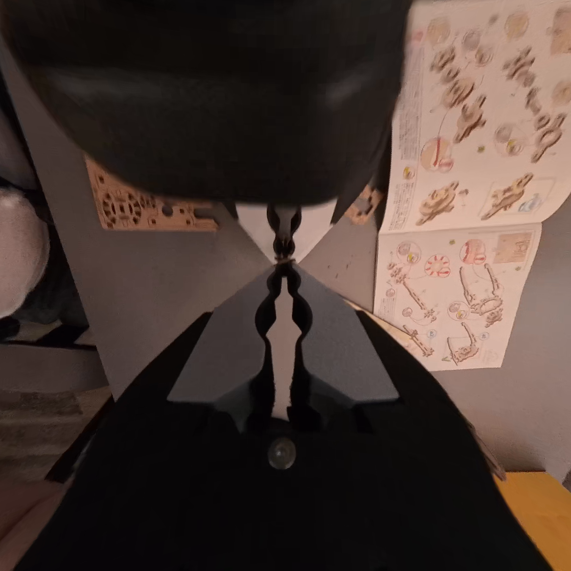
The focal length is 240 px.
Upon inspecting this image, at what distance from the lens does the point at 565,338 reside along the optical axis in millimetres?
250

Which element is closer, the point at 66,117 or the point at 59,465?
the point at 66,117

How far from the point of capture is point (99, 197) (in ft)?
0.652

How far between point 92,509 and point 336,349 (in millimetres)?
66

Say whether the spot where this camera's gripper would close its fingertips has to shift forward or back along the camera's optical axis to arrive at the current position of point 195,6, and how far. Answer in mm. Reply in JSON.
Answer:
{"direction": "back", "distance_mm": 122}

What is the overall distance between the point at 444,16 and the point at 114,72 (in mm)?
236

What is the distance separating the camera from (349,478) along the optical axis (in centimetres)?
4.6

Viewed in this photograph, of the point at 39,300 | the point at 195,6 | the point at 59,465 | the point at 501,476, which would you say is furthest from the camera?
the point at 59,465

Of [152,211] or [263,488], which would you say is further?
[152,211]

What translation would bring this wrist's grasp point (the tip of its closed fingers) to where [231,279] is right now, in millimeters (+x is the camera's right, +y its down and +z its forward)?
(-49, 8, 75)

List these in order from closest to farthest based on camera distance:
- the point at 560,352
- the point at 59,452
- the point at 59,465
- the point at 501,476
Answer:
1. the point at 501,476
2. the point at 560,352
3. the point at 59,465
4. the point at 59,452

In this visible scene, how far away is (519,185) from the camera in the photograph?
0.184 metres

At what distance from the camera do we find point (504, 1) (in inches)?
6.20

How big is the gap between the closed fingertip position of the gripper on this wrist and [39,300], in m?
0.419

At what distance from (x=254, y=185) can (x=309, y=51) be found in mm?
19

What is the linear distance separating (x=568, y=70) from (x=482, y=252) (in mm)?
130

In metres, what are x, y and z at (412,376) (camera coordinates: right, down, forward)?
(0.037, 0.027, 0.070)

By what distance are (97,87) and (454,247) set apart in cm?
25.5

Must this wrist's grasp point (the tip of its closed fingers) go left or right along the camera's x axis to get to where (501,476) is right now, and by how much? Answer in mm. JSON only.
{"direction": "right", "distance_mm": 182}

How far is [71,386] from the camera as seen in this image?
15.77 inches

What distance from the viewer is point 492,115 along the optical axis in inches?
6.74

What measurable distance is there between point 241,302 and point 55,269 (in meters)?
0.391

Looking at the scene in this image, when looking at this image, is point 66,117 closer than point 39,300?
Yes

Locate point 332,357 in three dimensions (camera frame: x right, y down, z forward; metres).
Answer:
(0.015, 0.023, 0.076)

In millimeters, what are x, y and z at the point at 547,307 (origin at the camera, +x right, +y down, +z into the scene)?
(260, 22, 237)

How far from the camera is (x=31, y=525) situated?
7.58 inches

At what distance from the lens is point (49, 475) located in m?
0.501
